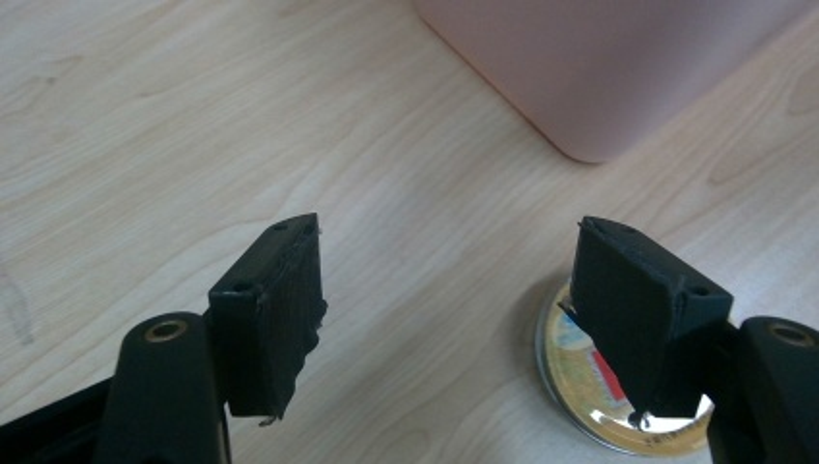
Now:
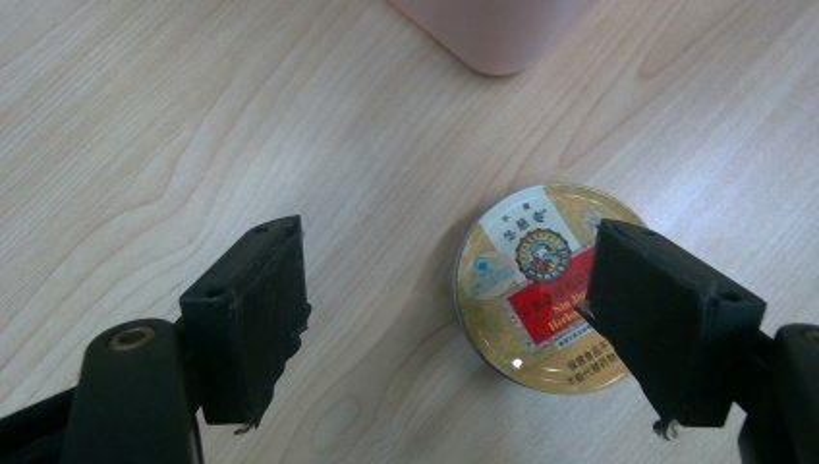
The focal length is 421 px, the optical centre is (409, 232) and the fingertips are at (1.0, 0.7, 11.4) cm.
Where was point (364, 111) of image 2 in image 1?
[464, 173]
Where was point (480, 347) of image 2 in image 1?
[562, 393]
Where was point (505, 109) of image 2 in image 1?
[589, 191]
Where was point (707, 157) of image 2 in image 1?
[772, 260]
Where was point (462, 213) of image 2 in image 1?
[544, 274]
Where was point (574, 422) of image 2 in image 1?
out of view
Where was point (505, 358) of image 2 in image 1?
[585, 409]
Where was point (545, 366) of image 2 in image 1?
[624, 423]
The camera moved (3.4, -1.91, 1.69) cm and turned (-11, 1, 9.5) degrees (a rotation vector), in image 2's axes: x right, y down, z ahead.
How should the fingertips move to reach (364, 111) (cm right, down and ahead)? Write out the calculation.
Same point in image 1: (464, 173)
Lens distortion: small
Corrected for the turn = (464, 173) rotated by (11, -1, -9.5) degrees = (441, 80)
Shift in x = 441 - 364 = 77 px
Pixels from centre = 441 - 409 = 32 px
Depth = (focal length × move right - pixels from centre × move ahead) / shift = (421 × 3.4 - 32 × 1.69) / 77 = (1431.4 - 54.08) / 77 = 1377.32 / 77 = 17.9 cm
Right of the camera = (x - centre x) × depth / focal length = (364 - 409) × 17.9 / 421 = -1.9 cm
Down from the camera = (y - centre y) × depth / focal length = (111 - 232) × 17.9 / 421 = -5.1 cm
Offset = (right, down, depth) - fingertips = (-1.9, -5.1, 17.9) - (1.0, 0.7, 11.4) = (-2.9, -5.8, 6.5) cm
Would closing now pinch that exact spot? no
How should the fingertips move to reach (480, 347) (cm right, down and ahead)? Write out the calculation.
Same point in image 1: (562, 393)
Lens distortion: small
Corrected for the turn = (562, 393) rotated by (11, -1, -9.5) degrees = (564, 280)
Shift in x = 564 - 480 = 84 px
Pixels from centre = 564 - 409 = 155 px
Depth = (focal length × move right - pixels from centre × move ahead) / shift = (421 × 3.4 - 155 × 1.69) / 84 = (1431.4 - 261.95) / 84 = 1169.45 / 84 = 13.9 cm
Right of the camera = (x - centre x) × depth / focal length = (480 - 409) × 13.9 / 421 = 2.3 cm
Down from the camera = (y - centre y) × depth / focal length = (347 - 232) × 13.9 / 421 = 3.8 cm
Offset = (right, down, depth) - fingertips = (2.3, 3.8, 13.9) - (1.0, 0.7, 11.4) = (1.3, 3.1, 2.5) cm
Would closing now pinch that exact spot? no
